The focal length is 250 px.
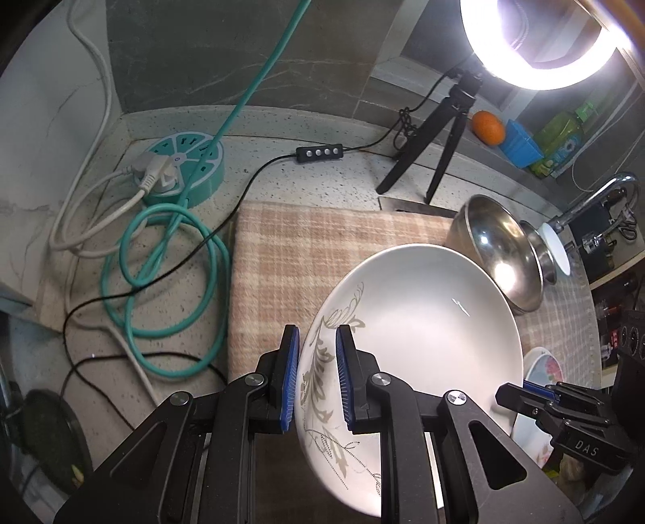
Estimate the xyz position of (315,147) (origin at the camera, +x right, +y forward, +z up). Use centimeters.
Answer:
(-0.4, 30.9, 16.3)

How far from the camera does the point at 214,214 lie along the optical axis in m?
0.254

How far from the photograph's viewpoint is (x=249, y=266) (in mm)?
201

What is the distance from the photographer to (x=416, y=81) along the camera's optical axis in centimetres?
33.8

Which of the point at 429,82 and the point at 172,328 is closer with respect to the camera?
the point at 172,328

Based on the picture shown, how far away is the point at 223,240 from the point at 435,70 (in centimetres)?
47.3

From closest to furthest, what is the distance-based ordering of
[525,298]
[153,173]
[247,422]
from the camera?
[247,422]
[153,173]
[525,298]

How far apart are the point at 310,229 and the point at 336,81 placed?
212mm

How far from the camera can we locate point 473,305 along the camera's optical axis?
0.540ft

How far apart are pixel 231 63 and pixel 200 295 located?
11.05 inches

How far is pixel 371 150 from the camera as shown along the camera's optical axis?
35.9 centimetres

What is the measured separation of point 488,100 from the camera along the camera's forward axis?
360 mm

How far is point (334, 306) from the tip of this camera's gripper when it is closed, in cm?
1.7

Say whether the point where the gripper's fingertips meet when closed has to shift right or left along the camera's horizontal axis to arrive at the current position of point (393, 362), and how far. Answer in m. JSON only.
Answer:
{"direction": "right", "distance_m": 0.049}

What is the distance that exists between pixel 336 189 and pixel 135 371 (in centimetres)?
31.1

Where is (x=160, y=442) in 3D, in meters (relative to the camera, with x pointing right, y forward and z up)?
(-0.048, 0.049, -0.053)

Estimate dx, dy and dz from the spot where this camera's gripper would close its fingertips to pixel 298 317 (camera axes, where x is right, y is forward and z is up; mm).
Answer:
(-16, 68, -5)

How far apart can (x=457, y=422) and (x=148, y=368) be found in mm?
221

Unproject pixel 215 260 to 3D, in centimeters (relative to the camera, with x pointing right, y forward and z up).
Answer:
(-9.6, 21.7, 0.7)

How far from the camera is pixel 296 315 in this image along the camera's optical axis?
0.199 m

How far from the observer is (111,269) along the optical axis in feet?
0.648

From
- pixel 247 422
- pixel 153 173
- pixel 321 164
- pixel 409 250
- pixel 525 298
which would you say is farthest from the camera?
pixel 321 164

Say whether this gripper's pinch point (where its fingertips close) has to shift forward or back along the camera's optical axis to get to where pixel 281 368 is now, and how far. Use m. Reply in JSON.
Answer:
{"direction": "back", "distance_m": 0.045}

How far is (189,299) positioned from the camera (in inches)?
8.32

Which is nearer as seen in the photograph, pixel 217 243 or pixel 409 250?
pixel 409 250

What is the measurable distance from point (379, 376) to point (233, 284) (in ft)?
0.472

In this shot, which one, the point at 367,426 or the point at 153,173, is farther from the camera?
the point at 153,173
